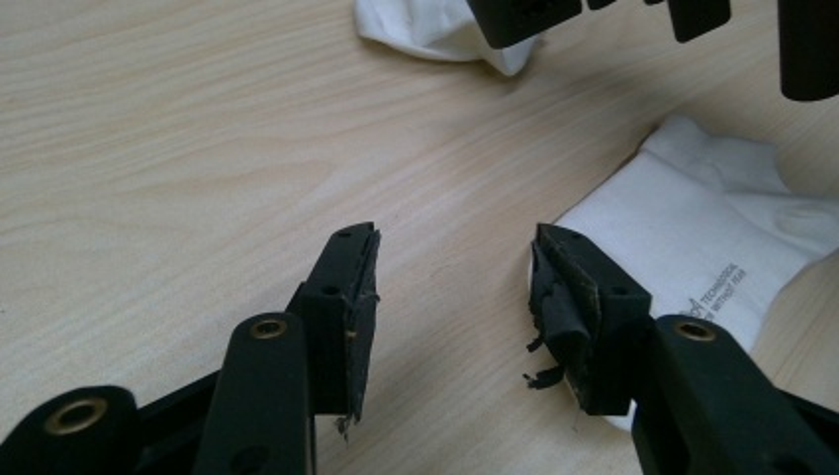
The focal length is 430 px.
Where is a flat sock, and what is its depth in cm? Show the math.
Position in the image: (693, 246)
Edge pixels: (633, 161), (780, 287)
Size in the image = √((780 - 633)² + (287 - 161)²) = 194 px
True size ≈ 8.1 cm
Depth = focal length × true size / size in the image = 430 × 8.1 / 194 = 18.0 cm
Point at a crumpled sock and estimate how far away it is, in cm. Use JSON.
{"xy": [436, 30], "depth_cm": 20.5}
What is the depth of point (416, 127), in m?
0.189
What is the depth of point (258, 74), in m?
0.187
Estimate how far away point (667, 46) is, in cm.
27.9
